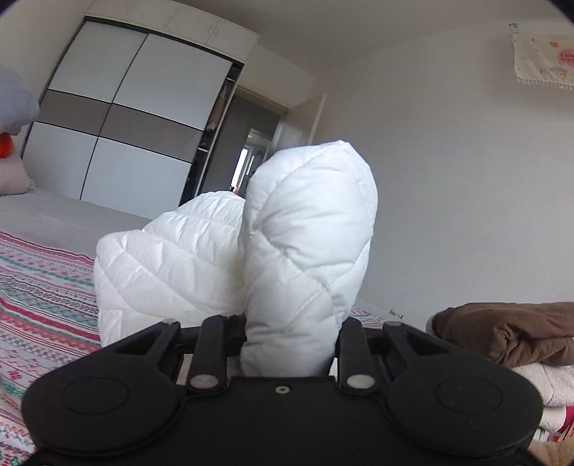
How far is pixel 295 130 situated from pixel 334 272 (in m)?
2.77

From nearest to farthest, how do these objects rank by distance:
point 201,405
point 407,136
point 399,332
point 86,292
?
point 201,405 < point 399,332 < point 86,292 < point 407,136

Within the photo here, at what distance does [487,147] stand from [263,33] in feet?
7.97

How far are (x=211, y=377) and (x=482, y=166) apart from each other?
1.59 metres

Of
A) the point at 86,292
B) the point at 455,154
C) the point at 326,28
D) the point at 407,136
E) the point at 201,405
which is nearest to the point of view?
the point at 201,405

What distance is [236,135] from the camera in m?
3.75

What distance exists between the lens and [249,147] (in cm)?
414.2

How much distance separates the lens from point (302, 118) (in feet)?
8.22

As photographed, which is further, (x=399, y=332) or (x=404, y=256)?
(x=404, y=256)

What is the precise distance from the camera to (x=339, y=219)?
9.5 centimetres

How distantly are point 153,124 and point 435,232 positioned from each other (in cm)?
212.9

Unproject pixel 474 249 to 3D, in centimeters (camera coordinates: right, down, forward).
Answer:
(99.9, 3.3, 111.2)

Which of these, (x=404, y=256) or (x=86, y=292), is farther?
(x=404, y=256)

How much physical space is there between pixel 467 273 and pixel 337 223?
1404 mm

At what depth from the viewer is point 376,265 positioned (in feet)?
5.27

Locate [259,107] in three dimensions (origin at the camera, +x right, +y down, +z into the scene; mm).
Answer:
(-284, -1750, 3112)

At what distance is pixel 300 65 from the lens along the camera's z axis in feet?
8.49

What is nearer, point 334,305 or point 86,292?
point 334,305

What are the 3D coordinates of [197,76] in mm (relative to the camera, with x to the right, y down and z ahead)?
(-711, -1411, 1856)

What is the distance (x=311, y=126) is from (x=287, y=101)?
0.64m

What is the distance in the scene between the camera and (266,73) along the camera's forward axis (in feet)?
8.05

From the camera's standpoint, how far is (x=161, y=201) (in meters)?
1.96

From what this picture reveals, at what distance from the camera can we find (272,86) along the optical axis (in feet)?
8.32
